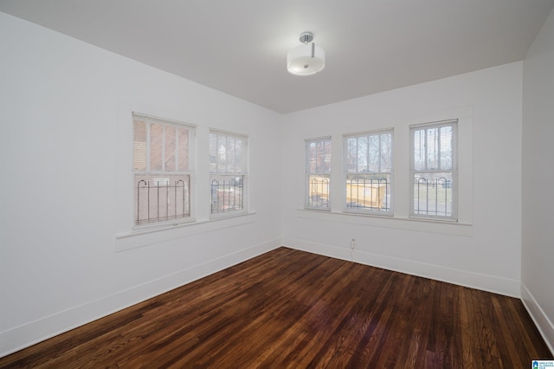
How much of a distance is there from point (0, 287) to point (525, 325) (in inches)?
190

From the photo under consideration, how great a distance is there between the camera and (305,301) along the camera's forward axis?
9.02ft

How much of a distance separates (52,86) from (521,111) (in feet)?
16.9

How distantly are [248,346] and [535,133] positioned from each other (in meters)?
3.55

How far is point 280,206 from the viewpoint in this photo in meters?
5.04

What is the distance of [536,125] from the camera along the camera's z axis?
2.36 meters

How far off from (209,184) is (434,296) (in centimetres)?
340

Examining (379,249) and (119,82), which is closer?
(119,82)

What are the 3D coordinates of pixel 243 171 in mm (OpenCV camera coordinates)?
(-621, -234, 4254)

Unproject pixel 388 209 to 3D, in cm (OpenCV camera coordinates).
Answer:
(188, 42, 386)

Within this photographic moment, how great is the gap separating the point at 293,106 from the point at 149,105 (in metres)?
2.58

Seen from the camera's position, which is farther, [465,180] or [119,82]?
[465,180]

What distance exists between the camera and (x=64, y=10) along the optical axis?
192 centimetres

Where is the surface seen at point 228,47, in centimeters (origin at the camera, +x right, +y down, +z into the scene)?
(-52, -148, 246)

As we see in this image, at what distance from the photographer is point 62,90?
2232 millimetres

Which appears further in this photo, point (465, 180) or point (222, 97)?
point (222, 97)

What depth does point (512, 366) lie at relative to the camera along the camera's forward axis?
1769 mm

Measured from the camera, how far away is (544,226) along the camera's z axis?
7.02 feet

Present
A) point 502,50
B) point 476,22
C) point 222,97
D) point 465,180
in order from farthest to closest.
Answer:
point 222,97
point 465,180
point 502,50
point 476,22

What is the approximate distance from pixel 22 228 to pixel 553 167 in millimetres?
4668

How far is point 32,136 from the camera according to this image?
2076mm

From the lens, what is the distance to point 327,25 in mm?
2102

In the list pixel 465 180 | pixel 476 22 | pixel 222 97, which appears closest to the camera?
pixel 476 22
